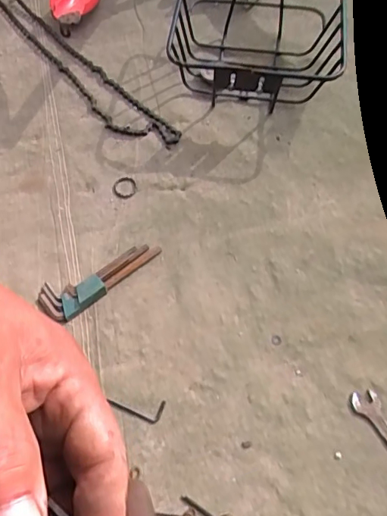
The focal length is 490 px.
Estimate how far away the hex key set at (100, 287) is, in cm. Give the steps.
Edge pixels: (48, 316), (147, 244)
True span ≈ 17.1 cm
Span in the image = sqrt((147 - 48)^2 + (316 - 244)^2) = 122 px
Depth = focal length * true span / span in the image = 490 * 17.1 / 122 = 68.7 cm
